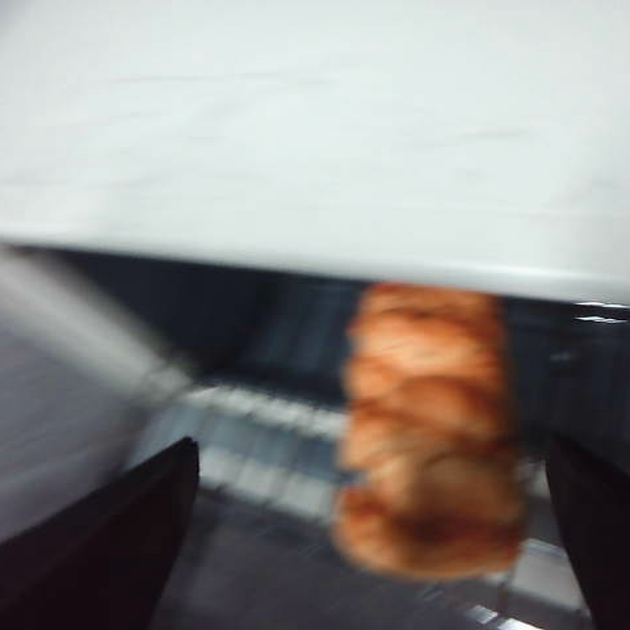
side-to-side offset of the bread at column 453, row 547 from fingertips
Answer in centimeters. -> Approximately 2.0 centimeters right.
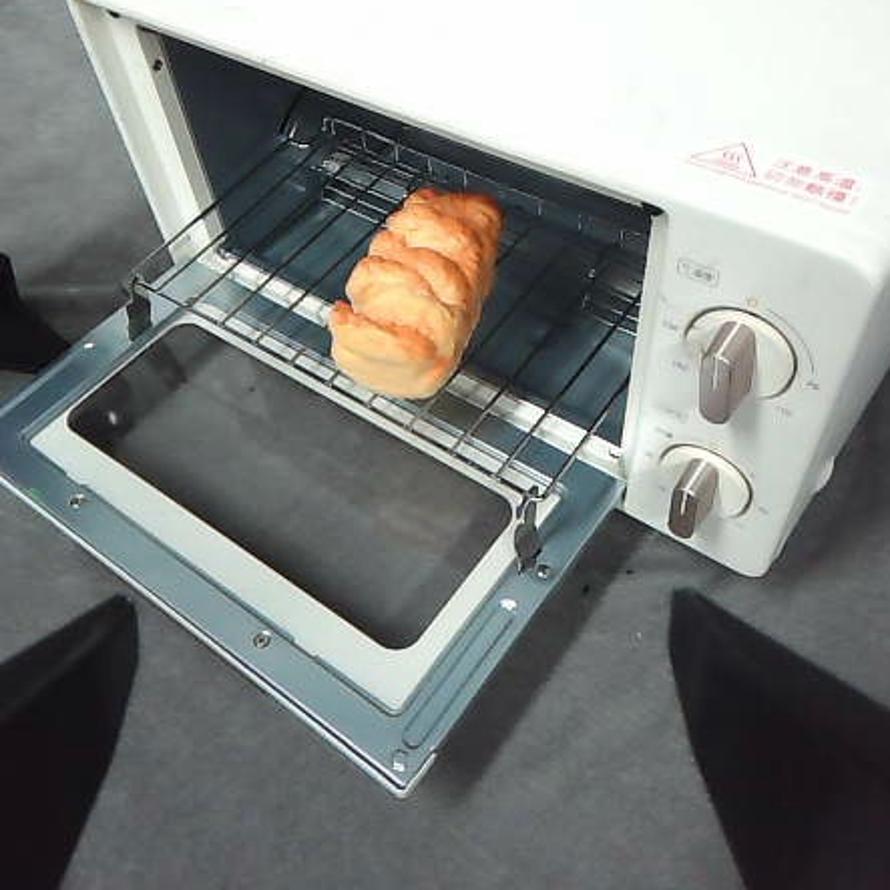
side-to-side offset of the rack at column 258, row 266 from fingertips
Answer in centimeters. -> Approximately 8.2 centimeters left.
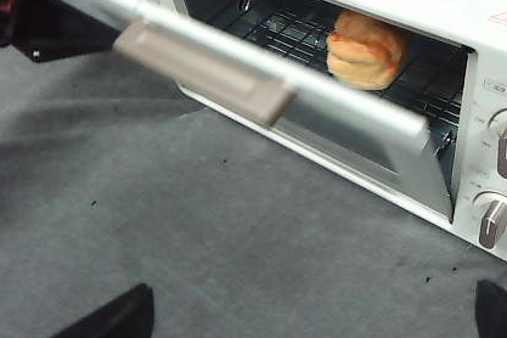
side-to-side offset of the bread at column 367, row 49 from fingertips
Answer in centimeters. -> Approximately 3.8 centimeters right.
